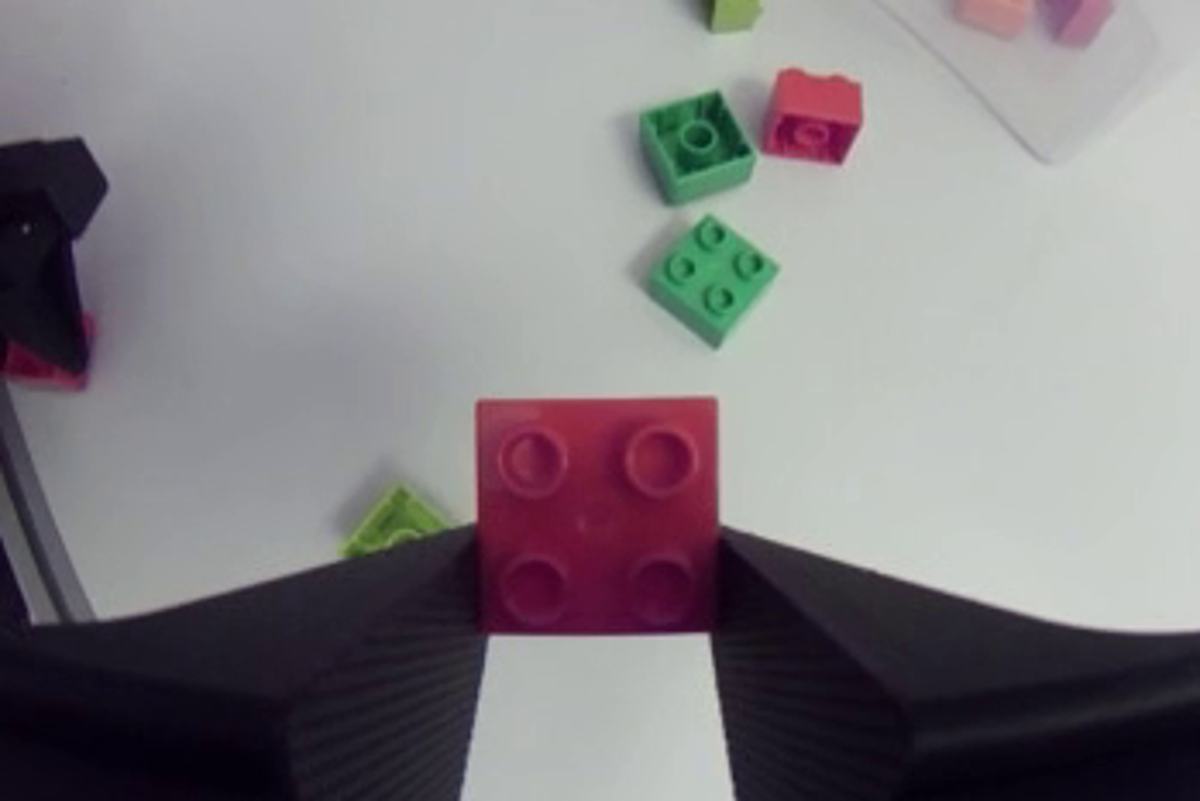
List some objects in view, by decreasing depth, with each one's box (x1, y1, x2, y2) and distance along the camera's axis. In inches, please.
green toy brick: [643, 93, 756, 203]; 11.0 in
pink toy brick: [763, 69, 863, 165]; 10.3 in
green toy brick: [650, 217, 777, 347]; 10.1 in
green toy brick: [340, 485, 450, 557]; 9.5 in

